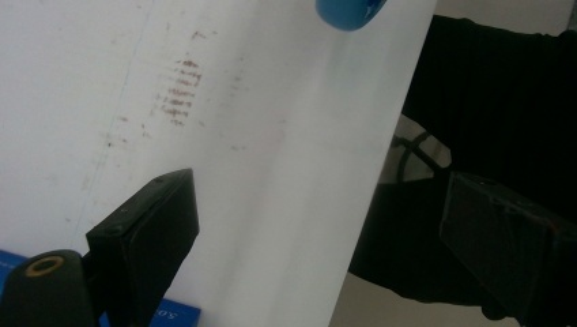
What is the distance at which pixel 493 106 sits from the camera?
41.2cm

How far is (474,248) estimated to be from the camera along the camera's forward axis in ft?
0.267

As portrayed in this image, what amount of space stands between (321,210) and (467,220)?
0.249m

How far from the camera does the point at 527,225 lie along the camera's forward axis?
2.54 inches

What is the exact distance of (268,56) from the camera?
0.329m

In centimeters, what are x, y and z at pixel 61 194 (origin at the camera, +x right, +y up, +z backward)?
(-24.9, -3.3, -32.1)

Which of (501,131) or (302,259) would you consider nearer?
(302,259)

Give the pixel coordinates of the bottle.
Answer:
[350, 10]

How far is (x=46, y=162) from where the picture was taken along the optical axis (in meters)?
0.321

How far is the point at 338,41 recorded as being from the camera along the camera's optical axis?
332mm

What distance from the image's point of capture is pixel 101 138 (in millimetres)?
323

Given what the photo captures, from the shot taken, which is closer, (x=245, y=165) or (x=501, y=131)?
(x=245, y=165)

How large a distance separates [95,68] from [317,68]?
0.245m

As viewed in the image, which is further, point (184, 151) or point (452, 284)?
point (452, 284)

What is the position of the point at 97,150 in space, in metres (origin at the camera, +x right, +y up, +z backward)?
(-0.210, 0.015, -0.323)

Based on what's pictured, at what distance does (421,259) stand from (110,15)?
1.611 ft

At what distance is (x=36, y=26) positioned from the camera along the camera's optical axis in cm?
32.2

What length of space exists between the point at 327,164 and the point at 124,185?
22.5 cm
